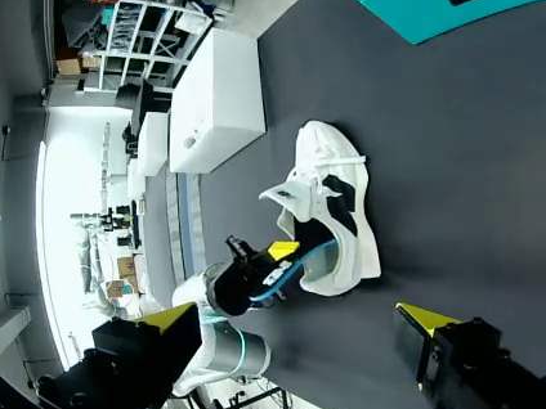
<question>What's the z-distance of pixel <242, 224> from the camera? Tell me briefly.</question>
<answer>Somewhere near 74.6 cm.</answer>
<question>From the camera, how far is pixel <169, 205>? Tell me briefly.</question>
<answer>Roughly 147.2 cm from the viewpoint.</answer>
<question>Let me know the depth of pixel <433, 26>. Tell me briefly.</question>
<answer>Approximately 26.5 cm.</answer>
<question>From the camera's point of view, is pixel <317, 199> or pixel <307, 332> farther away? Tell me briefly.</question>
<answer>That's pixel <307, 332>.</answer>
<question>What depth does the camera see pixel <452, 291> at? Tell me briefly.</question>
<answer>That's 28.9 cm.</answer>
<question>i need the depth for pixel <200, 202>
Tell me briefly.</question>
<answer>102.2 cm or so.</answer>
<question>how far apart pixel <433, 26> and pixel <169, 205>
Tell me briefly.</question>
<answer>Estimated: 147.5 cm.</answer>
